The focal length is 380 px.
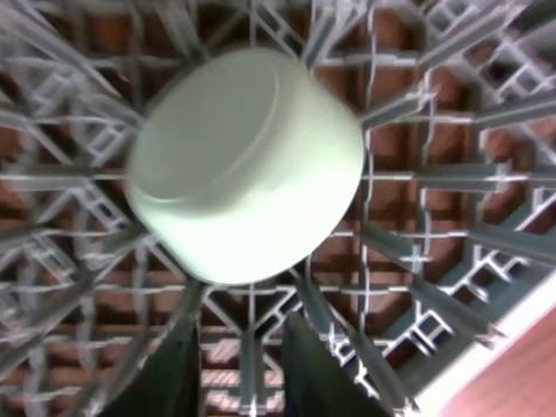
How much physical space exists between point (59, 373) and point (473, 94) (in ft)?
1.136

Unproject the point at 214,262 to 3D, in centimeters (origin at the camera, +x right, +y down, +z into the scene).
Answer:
(-2.8, 2.3, 16.1)

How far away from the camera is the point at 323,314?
20.0cm

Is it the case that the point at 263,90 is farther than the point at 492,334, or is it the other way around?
the point at 492,334

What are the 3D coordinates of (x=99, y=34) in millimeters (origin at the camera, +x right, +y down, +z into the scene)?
(-118, -115, 235)

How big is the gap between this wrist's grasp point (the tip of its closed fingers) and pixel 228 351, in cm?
18.4

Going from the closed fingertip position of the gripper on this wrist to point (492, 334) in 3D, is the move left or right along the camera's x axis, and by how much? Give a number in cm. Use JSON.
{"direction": "right", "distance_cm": 12.0}

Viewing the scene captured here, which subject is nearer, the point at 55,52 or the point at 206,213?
the point at 206,213

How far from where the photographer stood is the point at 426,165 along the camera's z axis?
26.2 centimetres

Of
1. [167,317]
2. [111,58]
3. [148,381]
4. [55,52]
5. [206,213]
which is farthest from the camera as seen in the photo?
[167,317]

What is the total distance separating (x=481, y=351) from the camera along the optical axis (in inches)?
9.95

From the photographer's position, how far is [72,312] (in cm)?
25.1

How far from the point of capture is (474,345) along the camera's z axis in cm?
25.3

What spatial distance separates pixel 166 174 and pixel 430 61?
172mm

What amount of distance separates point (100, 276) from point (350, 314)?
0.569 feet

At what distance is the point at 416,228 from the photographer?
0.866ft

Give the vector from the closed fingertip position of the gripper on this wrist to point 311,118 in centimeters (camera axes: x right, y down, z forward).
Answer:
(2.2, -7.0, 5.6)

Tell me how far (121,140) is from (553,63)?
27.6cm

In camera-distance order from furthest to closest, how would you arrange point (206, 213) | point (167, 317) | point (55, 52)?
point (167, 317) > point (55, 52) > point (206, 213)

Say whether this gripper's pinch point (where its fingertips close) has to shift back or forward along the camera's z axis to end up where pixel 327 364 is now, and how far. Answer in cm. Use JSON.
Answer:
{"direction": "back", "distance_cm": 2.0}

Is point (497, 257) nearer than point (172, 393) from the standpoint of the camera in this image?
No

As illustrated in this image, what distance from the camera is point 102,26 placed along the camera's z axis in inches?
9.23

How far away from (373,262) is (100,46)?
0.773 ft

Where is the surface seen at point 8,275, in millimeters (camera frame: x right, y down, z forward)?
(-187, 46, 242)

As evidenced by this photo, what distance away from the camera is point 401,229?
0.269 m

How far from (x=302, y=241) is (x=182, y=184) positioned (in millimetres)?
54

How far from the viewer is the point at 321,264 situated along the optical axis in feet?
0.875
